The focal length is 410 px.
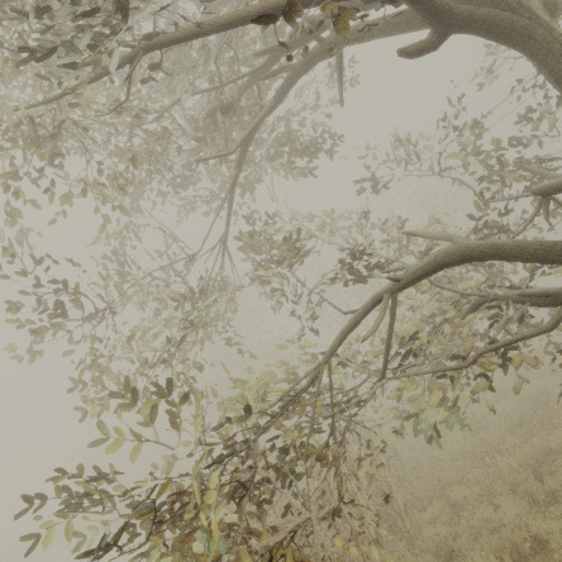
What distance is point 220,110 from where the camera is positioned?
16.4 feet

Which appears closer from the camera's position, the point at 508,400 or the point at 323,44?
the point at 323,44

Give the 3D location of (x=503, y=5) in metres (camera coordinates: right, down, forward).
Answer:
(2.15, -2.71, 3.92)

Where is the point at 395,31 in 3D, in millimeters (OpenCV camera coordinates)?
(1288, -2868, 4516)

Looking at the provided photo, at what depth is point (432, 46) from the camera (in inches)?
140

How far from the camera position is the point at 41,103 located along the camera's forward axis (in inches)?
147

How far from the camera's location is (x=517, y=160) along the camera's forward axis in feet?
22.8

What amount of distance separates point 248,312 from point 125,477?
18723mm

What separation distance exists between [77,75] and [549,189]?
16.4 feet

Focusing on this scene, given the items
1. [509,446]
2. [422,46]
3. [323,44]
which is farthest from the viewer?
[509,446]

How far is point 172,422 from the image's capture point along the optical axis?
13.7 ft

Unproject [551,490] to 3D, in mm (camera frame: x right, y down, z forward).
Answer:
(4867, 3762, 8003)

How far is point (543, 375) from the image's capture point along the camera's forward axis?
14.1 meters

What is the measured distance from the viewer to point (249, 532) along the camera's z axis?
384 centimetres

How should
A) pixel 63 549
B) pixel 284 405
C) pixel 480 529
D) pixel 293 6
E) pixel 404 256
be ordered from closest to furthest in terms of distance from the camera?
pixel 293 6
pixel 284 405
pixel 404 256
pixel 480 529
pixel 63 549

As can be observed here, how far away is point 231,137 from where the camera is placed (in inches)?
279

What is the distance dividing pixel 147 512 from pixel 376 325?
2.49m

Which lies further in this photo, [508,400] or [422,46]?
[508,400]

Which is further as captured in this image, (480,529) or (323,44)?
(480,529)

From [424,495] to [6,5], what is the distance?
10.9 meters

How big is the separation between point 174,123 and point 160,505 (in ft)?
17.8

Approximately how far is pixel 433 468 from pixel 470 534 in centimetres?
428

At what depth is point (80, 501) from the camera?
4590mm
